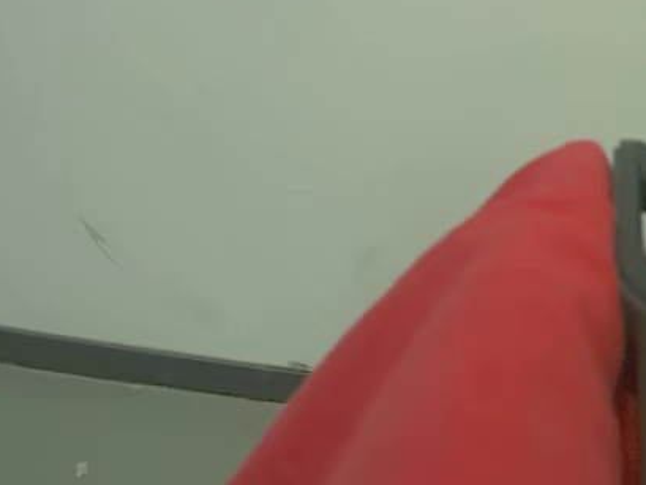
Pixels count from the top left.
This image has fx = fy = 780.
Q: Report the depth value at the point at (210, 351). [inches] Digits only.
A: 33
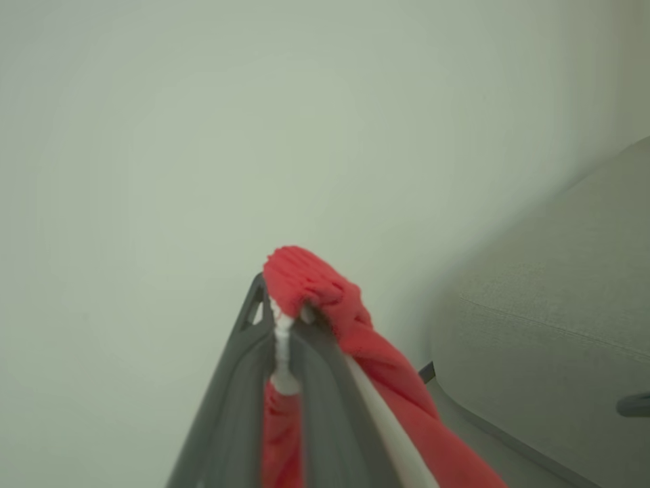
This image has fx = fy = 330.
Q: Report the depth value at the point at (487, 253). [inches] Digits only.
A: 25
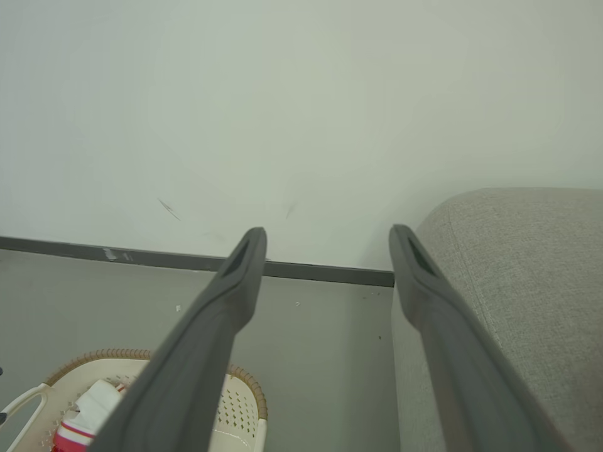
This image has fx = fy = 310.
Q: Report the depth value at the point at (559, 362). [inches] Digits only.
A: 7
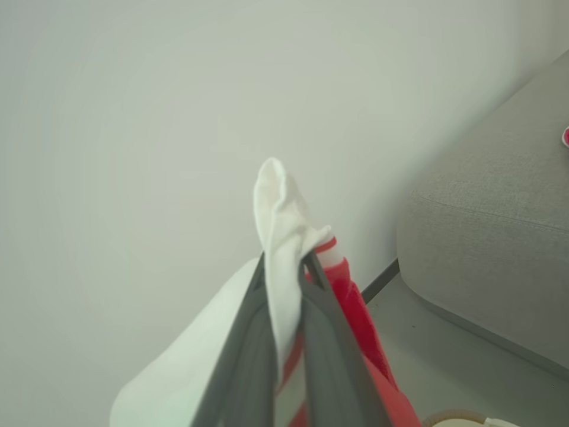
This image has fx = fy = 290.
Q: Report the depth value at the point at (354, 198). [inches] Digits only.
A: 23
